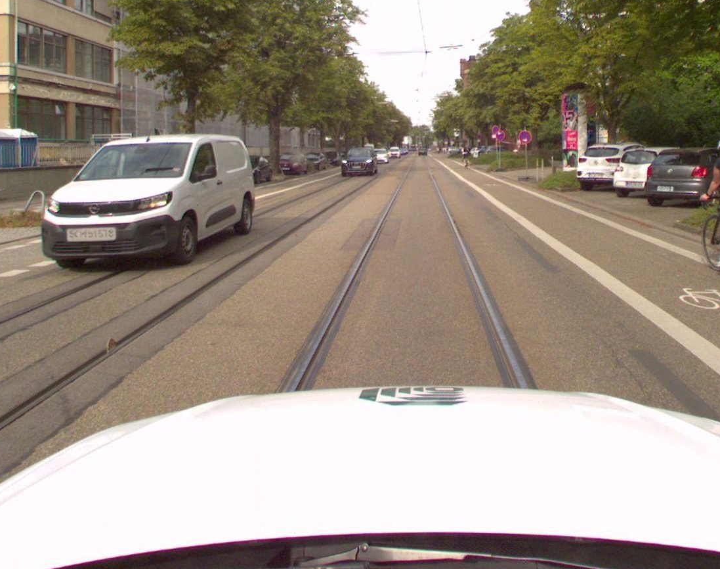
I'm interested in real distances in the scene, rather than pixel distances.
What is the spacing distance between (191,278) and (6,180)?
15433 millimetres

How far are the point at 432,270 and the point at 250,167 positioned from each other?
561cm

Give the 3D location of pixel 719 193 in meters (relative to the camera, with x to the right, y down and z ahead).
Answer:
(4.17, -1.01, 7.08)

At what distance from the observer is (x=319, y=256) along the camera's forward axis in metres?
9.20

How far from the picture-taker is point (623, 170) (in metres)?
17.9

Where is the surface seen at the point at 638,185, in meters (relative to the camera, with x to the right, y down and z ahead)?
(7.98, -2.75, 17.58)

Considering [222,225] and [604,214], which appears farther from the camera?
[604,214]

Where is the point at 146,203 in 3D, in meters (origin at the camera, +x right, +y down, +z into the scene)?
(-2.88, -1.10, 8.80)

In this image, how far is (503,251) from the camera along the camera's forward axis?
9.23 meters

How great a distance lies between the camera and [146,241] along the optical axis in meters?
8.96

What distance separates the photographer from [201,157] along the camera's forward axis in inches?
418

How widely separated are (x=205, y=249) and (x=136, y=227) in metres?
1.04

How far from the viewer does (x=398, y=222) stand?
13.2m

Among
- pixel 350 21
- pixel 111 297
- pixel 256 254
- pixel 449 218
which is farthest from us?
pixel 350 21

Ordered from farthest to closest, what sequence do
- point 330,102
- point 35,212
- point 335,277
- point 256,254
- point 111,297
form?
1. point 330,102
2. point 35,212
3. point 256,254
4. point 335,277
5. point 111,297

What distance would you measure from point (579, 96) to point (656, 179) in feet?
45.3

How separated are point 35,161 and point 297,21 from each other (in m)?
18.4

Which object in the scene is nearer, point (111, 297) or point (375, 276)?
point (111, 297)

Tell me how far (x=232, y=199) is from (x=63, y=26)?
113 feet

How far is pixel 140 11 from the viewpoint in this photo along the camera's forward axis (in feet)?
68.4

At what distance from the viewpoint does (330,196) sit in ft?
68.7

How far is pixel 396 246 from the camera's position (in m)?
9.95

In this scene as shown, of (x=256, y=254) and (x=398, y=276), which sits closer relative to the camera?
(x=398, y=276)
